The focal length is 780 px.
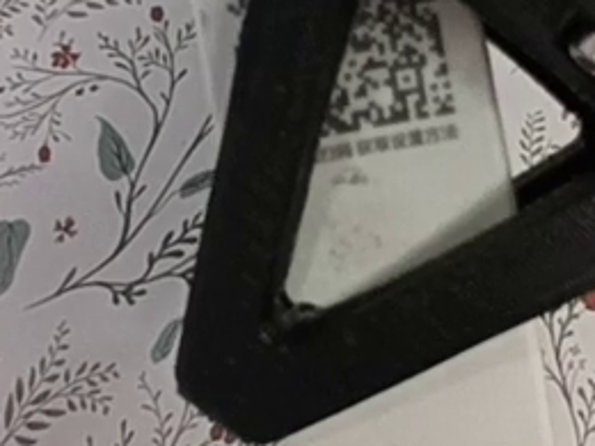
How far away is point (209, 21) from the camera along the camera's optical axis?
0.095 m

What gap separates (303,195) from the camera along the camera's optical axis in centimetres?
9.0

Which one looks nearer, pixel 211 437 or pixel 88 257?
pixel 211 437

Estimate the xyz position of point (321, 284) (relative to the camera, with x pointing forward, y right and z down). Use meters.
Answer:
(0.095, 0.003, 0.007)

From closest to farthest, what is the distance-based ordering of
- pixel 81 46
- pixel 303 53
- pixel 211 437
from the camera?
pixel 303 53, pixel 211 437, pixel 81 46

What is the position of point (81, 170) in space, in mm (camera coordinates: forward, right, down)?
(316, -90, -21)

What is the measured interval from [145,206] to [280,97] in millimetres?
231

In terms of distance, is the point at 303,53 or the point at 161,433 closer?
the point at 303,53

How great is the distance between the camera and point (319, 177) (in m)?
0.093

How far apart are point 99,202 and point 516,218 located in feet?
0.823

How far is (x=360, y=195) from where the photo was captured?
9.2 centimetres

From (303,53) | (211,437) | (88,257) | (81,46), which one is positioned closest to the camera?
(303,53)

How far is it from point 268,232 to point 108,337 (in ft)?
0.693

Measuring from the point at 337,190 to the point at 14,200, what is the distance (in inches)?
9.90

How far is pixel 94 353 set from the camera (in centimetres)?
28.2

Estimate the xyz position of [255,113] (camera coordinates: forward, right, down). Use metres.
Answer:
(0.085, -0.005, -0.012)

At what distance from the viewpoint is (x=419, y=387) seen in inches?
3.71

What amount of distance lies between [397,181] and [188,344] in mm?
33

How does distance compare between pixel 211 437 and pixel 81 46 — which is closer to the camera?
pixel 211 437

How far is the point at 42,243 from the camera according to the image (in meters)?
0.303

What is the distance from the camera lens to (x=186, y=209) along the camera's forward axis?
306 millimetres

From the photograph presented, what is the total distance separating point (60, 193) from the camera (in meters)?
0.312
